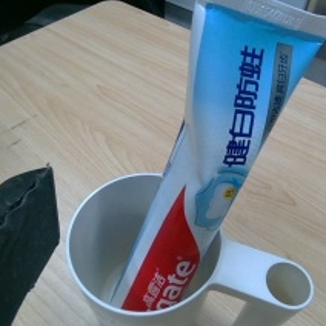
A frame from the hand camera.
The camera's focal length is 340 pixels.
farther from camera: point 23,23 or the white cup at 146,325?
point 23,23

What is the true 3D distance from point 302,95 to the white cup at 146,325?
33.6 cm

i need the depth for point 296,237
26.9 cm

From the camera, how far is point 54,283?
24.4 cm

